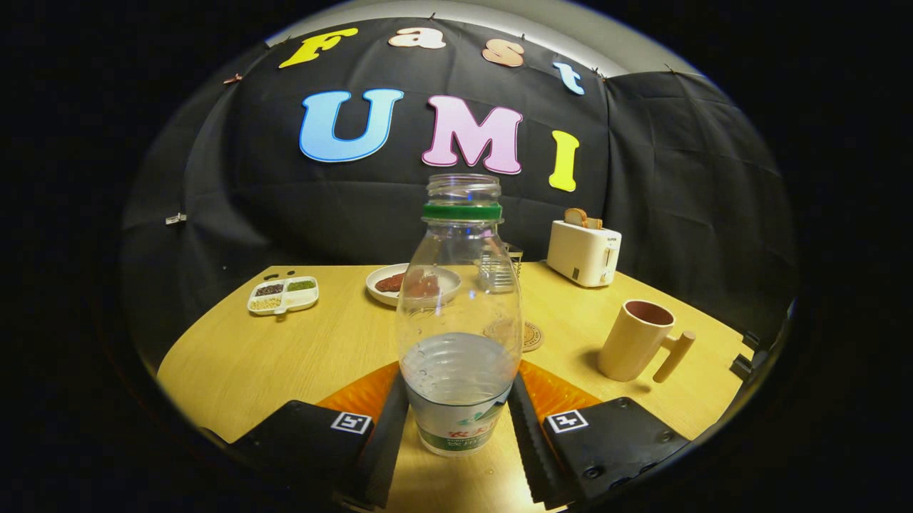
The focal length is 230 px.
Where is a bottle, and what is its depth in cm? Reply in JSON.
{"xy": [458, 308], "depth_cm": 8.7}
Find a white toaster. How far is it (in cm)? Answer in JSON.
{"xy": [585, 248], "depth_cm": 54.0}
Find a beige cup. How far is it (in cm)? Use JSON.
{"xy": [616, 357], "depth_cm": 22.4}
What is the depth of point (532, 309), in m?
0.427
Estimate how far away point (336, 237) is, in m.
0.589
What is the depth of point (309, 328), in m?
0.285
